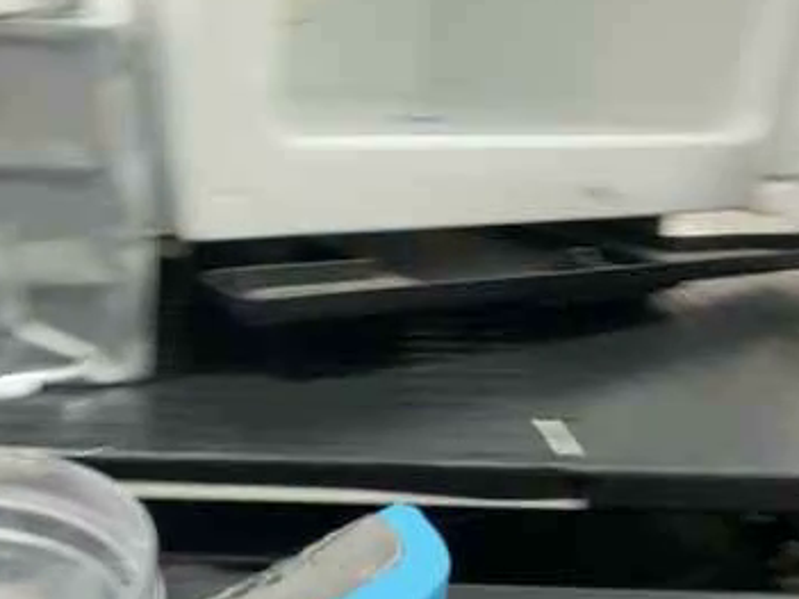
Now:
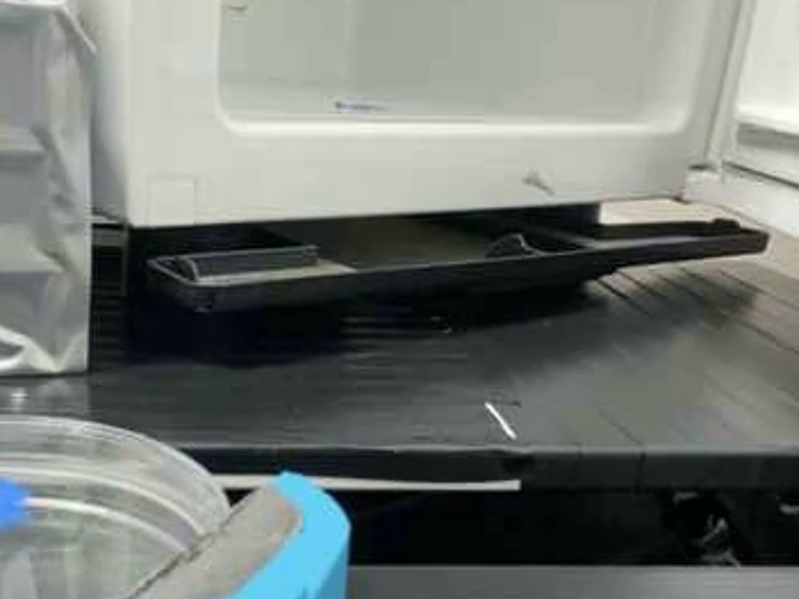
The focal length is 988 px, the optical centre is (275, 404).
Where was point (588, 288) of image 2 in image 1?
[653, 301]
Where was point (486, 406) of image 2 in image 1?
[542, 422]
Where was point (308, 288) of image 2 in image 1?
[360, 301]
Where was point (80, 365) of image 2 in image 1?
[141, 375]
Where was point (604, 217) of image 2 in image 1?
[670, 229]
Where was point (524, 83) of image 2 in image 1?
[592, 94]
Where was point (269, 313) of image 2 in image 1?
[326, 326]
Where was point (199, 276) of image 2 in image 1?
[251, 289]
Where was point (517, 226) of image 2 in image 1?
[583, 239]
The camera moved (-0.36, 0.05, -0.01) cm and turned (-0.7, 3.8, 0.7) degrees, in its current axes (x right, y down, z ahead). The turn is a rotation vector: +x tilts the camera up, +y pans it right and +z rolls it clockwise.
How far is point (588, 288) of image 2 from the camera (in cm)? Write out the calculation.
Match in image 1: (653, 301)
Lens distortion: small
Without the rotation = (653, 301) rotated by (0.7, -3.8, -0.7) degrees = (579, 287)
Disparity in x = 579 - 588 = -9 px, too small to triangulate
Estimated depth ≈ 45.7 cm
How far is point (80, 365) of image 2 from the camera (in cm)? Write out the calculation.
Match in image 1: (141, 375)
Lens distortion: small
Without the rotation = (141, 375) rotated by (0.7, -3.8, -0.7) degrees = (73, 365)
Disparity in x = 73 - 80 = -7 px, too small to triangulate
Estimated depth ≈ 32.1 cm
